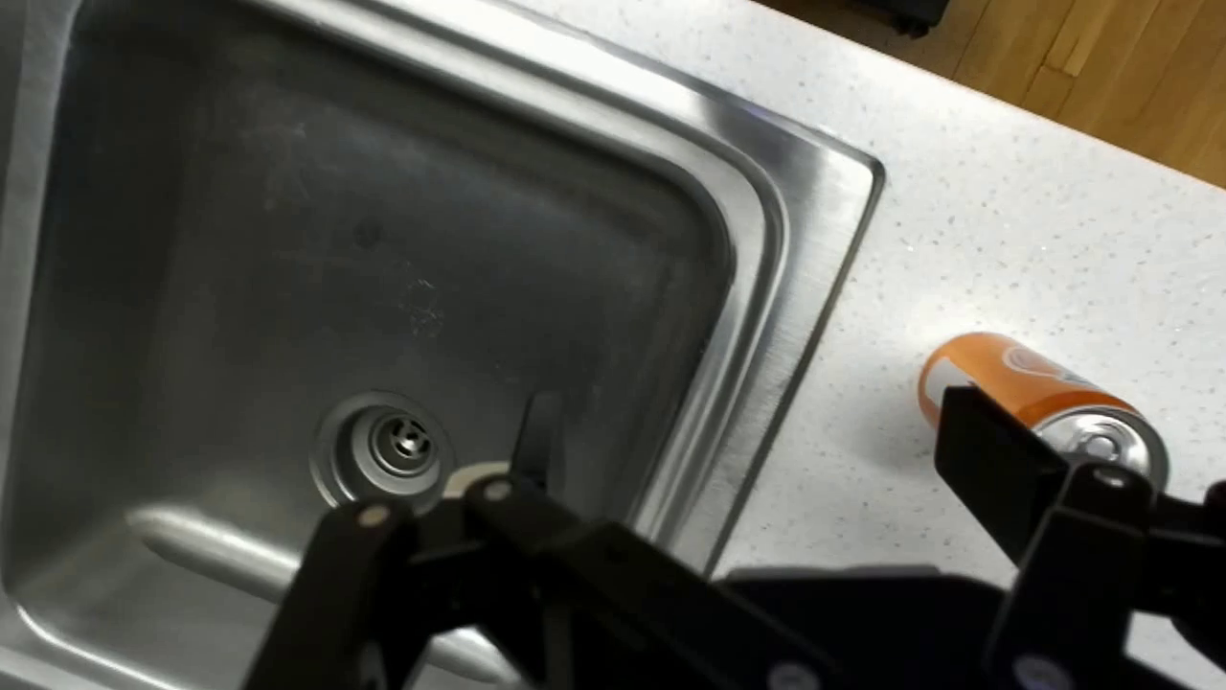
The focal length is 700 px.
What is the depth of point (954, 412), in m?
0.155
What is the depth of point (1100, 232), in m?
0.348
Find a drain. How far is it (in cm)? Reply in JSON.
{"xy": [380, 456], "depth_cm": 53.8}
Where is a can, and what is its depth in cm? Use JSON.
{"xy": [1078, 418], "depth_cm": 26.6}
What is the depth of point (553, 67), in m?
0.335
